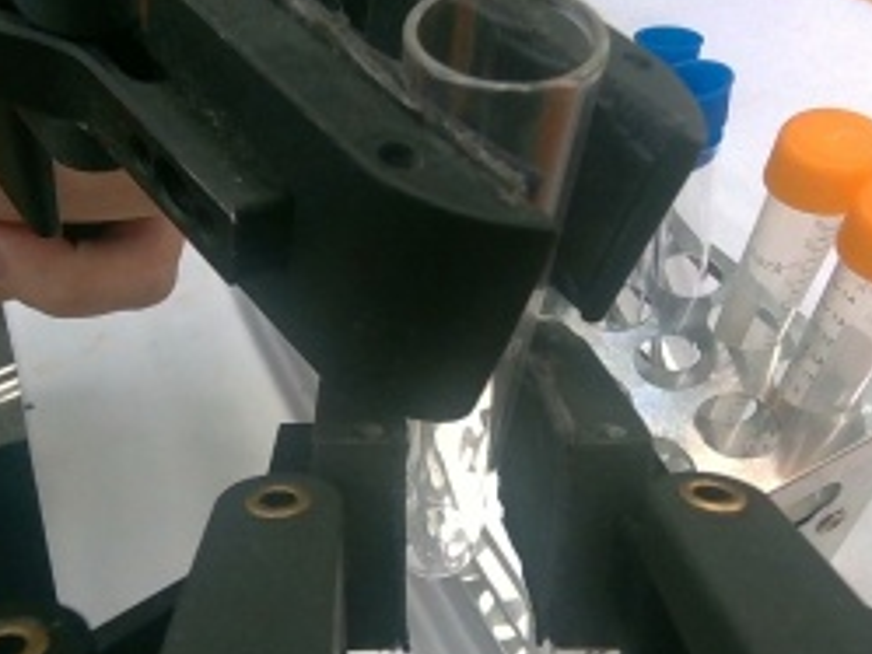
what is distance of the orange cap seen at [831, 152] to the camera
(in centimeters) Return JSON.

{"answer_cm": 14.4}

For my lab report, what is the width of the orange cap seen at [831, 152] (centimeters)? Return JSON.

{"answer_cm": 1.8}

